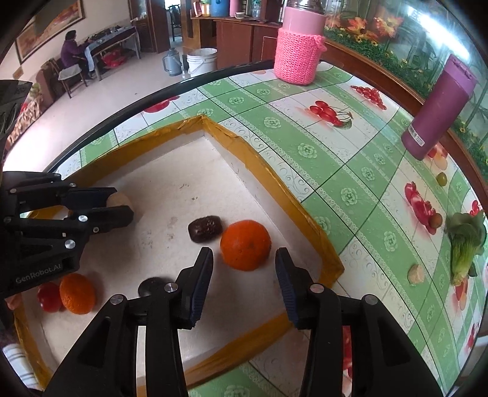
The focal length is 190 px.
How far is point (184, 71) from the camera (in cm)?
178.6
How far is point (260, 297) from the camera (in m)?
0.124
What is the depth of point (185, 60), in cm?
167.8
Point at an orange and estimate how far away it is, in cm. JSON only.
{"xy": [245, 245], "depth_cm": 11.6}
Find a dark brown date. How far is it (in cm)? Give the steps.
Location: (204, 228)
Endpoints: (189, 233), (223, 225)
Size in pixels = sqrt((223 - 189)^2 + (233 - 225)^2) = 35 px
Actual size: about 2.6 cm
Depth = focal length * actual size / size in pixels = 190 * 2.6 / 35 = 14.1 cm
